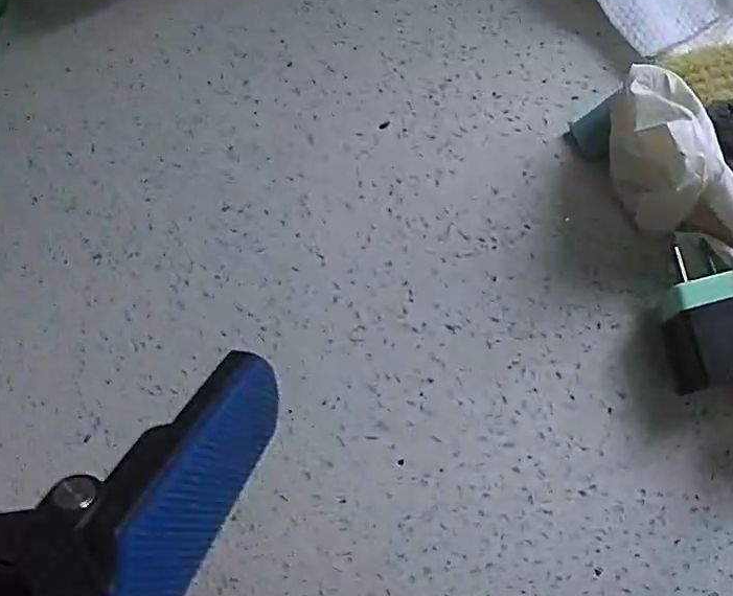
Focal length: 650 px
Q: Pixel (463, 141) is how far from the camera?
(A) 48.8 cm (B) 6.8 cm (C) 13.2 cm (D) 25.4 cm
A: (D)
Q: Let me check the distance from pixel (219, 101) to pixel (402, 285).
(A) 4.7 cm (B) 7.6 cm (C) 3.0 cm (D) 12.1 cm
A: (D)
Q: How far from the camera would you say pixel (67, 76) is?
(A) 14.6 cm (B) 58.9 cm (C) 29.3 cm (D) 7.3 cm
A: (C)
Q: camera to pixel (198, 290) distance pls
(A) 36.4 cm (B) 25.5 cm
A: (B)
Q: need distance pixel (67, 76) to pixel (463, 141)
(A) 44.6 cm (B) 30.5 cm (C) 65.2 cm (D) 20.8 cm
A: (D)
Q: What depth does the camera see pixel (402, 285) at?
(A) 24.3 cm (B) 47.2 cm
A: (A)
